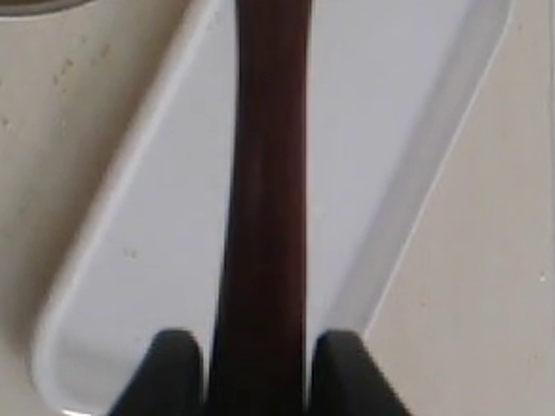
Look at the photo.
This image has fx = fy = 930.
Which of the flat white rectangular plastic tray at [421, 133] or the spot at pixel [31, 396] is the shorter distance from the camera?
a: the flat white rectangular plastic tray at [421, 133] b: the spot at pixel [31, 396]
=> b
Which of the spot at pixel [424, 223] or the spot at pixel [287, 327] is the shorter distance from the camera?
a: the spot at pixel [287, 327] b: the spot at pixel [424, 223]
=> a
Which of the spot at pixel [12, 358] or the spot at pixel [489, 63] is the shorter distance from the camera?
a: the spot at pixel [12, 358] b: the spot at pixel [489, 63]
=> a
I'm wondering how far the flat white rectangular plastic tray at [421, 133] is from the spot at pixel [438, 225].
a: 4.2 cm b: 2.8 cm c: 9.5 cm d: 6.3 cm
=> d
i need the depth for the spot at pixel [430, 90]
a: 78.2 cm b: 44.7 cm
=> b
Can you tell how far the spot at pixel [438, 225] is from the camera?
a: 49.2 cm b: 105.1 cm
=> a
